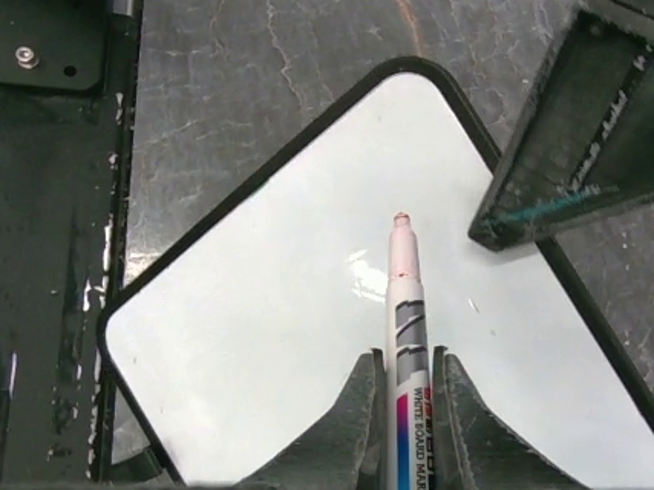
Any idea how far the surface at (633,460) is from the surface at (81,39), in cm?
34.3 centimetres.
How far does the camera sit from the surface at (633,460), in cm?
20.4 centimetres.
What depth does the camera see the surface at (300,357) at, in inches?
10.6 inches.
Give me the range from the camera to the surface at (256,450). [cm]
28.9 centimetres.
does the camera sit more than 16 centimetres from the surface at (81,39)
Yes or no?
Yes.
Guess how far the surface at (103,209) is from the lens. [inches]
14.5 inches.
